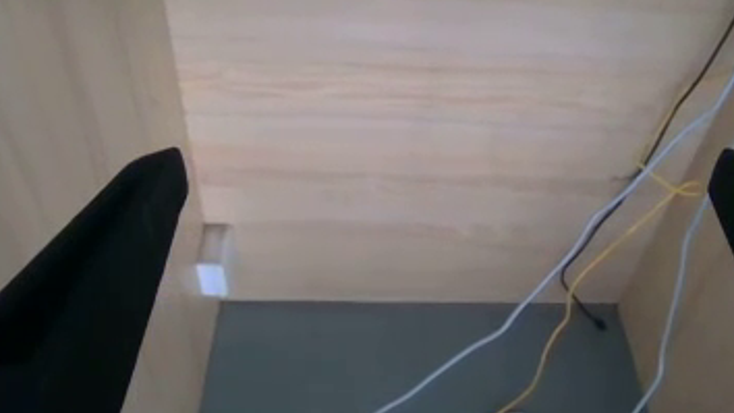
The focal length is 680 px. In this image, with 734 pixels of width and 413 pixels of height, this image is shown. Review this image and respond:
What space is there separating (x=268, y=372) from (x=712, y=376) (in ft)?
2.336

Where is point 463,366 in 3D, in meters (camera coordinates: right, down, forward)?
(0.174, 0.286, 1.227)

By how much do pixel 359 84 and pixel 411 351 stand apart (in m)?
0.530

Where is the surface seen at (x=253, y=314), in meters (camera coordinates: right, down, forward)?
(-0.203, 0.199, 1.282)

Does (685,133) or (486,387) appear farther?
(486,387)

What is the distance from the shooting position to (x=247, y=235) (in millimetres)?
1160

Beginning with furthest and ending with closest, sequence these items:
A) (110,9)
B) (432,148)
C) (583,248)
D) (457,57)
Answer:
(583,248)
(432,148)
(457,57)
(110,9)

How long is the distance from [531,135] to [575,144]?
0.235 feet

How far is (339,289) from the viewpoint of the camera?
4.199ft

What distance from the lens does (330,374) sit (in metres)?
1.214

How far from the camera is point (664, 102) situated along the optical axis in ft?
3.203

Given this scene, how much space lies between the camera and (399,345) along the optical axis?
49.28 inches

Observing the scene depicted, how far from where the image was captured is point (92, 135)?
63.5 centimetres

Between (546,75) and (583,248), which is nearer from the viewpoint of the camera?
(546,75)

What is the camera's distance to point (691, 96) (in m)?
0.958

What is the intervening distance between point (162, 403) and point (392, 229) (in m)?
0.444

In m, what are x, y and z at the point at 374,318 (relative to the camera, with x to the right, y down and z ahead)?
(0.016, 0.210, 1.285)

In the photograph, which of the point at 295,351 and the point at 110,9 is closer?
the point at 110,9

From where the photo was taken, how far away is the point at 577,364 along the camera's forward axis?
1.234 meters

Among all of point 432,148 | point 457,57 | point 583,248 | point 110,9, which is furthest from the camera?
point 583,248

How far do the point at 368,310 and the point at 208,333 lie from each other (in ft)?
0.945

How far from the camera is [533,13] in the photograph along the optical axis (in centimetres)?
86.8

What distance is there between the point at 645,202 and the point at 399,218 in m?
0.408
